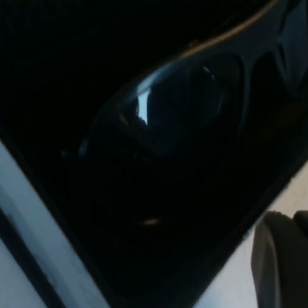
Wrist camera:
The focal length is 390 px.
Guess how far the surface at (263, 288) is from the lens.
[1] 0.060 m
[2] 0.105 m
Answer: [2] 0.105 m
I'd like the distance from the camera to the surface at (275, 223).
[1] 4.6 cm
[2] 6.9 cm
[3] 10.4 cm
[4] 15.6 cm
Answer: [3] 10.4 cm
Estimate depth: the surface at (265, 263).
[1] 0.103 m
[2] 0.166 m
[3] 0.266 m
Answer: [1] 0.103 m
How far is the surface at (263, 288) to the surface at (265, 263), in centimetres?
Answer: 0.8 cm.
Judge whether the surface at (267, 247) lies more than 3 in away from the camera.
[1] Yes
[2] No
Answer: [1] Yes
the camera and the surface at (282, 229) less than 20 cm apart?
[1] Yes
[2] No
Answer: [1] Yes
